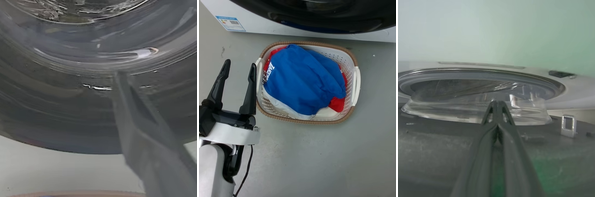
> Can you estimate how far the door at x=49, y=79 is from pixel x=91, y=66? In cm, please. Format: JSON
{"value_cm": 5.7}
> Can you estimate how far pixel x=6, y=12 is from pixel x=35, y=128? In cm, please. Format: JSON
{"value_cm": 14.5}
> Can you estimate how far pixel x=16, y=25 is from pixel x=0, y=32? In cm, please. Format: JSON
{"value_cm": 2.2}
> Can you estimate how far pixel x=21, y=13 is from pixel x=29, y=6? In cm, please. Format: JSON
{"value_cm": 1.4}
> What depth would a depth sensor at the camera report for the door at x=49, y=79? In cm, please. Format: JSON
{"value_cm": 37.5}
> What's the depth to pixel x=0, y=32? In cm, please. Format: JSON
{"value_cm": 35.2}
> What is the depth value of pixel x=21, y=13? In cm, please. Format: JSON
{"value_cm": 36.5}
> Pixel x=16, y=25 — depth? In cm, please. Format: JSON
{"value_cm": 36.5}
